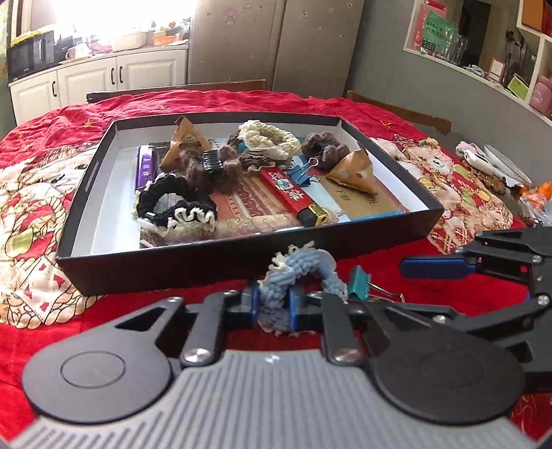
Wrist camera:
- depth of the tabletop at pixel column 221, row 100: 0.448 m
- camera range to the red lighter at pixel column 293, row 193: 0.225 m
- farther one between the blue clip at pixel column 300, row 173 and the blue scrunchie at pixel column 300, row 273: the blue clip
- far object the brown scrunchie at pixel column 229, row 171 vs the black box at pixel column 242, row 257: the brown scrunchie
- the tabletop at pixel column 221, row 100 to the blue scrunchie at pixel column 300, row 273 dist: 0.417 m
- farther item, the spot at column 172, row 17 vs the purple lighter at pixel column 145, row 166: the spot at column 172, row 17
- far object the spot at column 160, row 244 vs the spot at column 110, row 345: the spot at column 160, row 244
